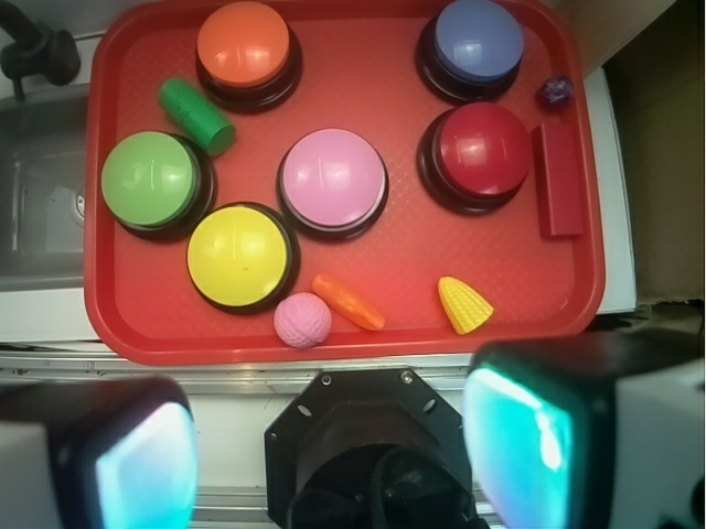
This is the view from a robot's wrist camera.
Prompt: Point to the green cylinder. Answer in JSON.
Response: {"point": [195, 116]}

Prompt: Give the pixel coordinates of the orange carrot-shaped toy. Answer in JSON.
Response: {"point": [350, 302]}

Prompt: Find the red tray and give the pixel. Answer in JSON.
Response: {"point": [111, 321]}

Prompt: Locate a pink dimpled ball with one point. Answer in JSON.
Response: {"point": [302, 321]}

